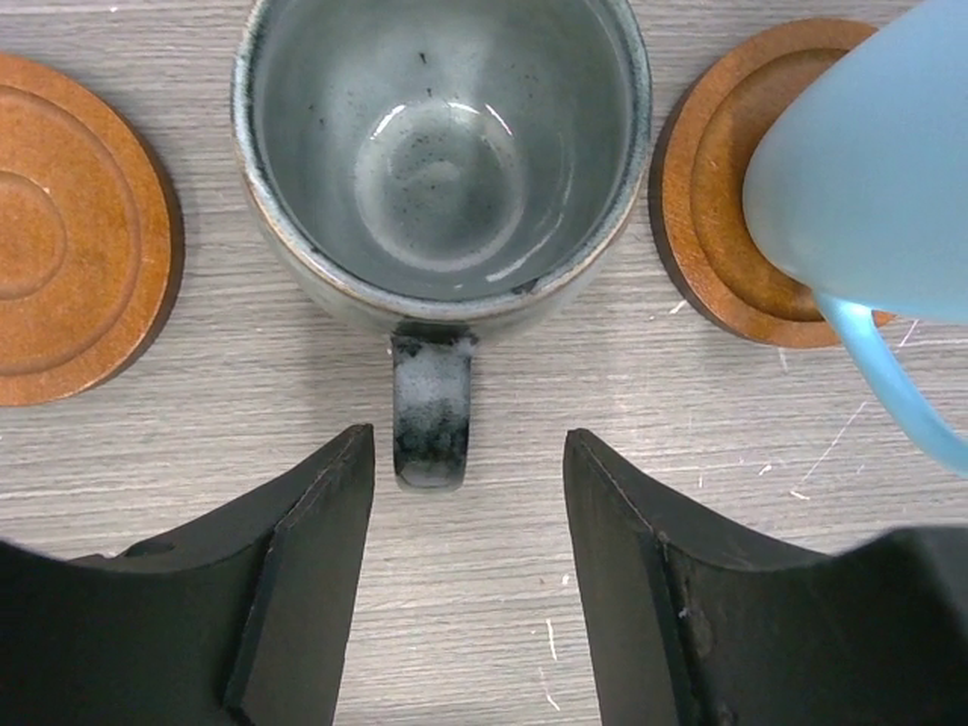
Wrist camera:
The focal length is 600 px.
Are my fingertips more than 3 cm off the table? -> yes
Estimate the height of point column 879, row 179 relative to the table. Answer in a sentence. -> Relative to the table, the height of point column 879, row 179 is 8.3 cm.
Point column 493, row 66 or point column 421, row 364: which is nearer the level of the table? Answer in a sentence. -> Of point column 493, row 66 and point column 421, row 364, point column 493, row 66 is lower.
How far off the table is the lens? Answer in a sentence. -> The lens's height over the table is 20.9 cm.
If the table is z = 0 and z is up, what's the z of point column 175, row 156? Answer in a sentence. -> Point column 175, row 156 is 0.0 cm above the table.
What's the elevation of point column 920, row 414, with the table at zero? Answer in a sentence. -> Measured up from the table, point column 920, row 414 is at 6.6 cm.
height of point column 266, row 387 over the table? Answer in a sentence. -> Measured up from the table, point column 266, row 387 is at 0.0 cm.
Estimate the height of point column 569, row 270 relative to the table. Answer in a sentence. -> Relative to the table, the height of point column 569, row 270 is 9.5 cm.
